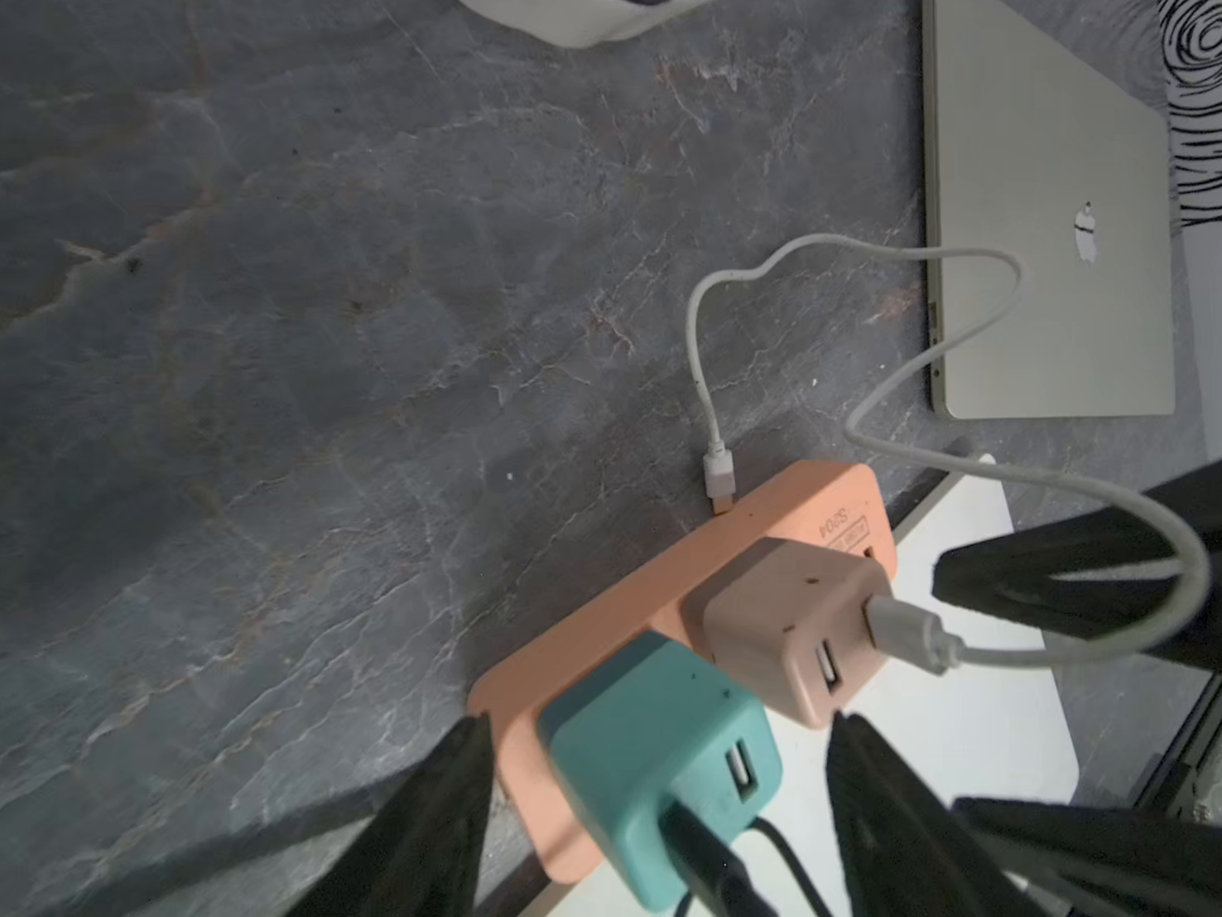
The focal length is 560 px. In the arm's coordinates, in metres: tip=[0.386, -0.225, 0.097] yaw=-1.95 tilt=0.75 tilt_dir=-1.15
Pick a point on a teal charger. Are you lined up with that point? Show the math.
Teal charger: at (643, 774)
Where the gripper would land if lowered straight down: (501, 616)
Offset right in the picture ≈ 0.007 m
Offset up in the picture ≈ -0.014 m
Picture right, in the arm's axes = (cos(yaw), sin(yaw)) = (cos(-1.95), sin(-1.95)) = (-0.370, -0.929)
Picture up, in the arm's axes = (-sin(yaw), cos(yaw)) = (0.929, -0.370)
Move = offset right × picture right + offset up × picture up = 0.007 × (-0.370, -0.929) + (-0.014) × (0.929, -0.370) = (-0.016, -0.001) m
Target = tip + move = (0.386, -0.225) + (-0.016, -0.001) = (0.370, -0.226) m
Length of the move = √((-0.016)² + (-0.001)²) = 0.016 m
Lined up (within 0.02 m)? 0.016 < 0.02, so yes
